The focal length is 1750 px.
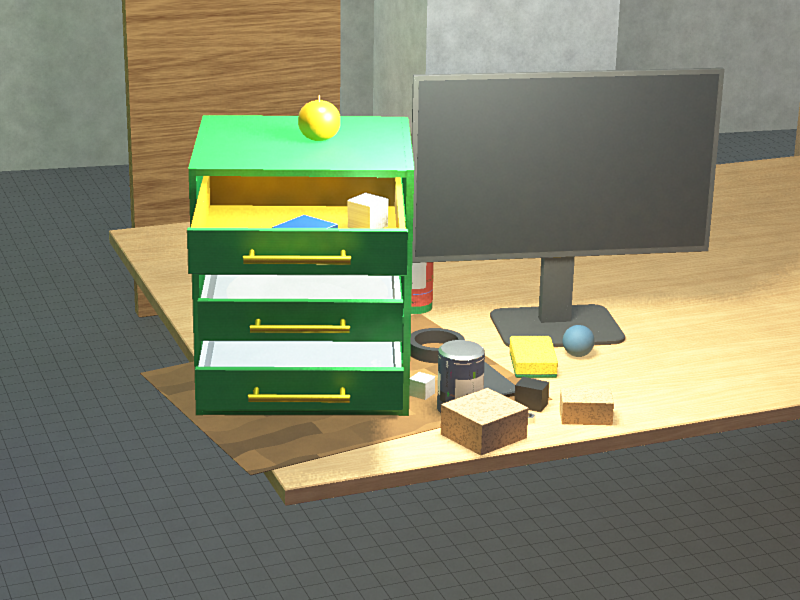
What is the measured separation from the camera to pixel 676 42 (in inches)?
260.70

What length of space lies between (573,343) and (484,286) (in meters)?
0.374

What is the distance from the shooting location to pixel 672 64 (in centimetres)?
665.2

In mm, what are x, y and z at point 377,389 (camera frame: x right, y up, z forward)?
(-33, -133, 2590)

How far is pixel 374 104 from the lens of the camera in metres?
5.022

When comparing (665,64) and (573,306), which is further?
(665,64)

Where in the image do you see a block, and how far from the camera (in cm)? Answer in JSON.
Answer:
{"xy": [368, 212], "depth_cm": 259.7}

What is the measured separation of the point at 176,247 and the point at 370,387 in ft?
3.372

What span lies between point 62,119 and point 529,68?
6.975 ft

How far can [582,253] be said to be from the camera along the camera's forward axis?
10.160 ft

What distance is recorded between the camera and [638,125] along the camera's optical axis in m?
3.022

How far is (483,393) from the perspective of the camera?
2.761m

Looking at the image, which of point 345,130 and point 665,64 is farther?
point 665,64

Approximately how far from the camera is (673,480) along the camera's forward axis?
411.4 centimetres

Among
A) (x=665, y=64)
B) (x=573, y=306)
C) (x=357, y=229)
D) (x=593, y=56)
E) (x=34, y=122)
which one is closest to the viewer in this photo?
(x=357, y=229)

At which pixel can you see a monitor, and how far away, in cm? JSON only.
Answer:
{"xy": [563, 176], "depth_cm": 303.6}

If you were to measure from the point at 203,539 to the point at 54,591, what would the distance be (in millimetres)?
362

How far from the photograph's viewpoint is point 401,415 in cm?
280.0

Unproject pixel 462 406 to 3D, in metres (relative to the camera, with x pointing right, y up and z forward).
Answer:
(0.097, -0.166, 2.716)
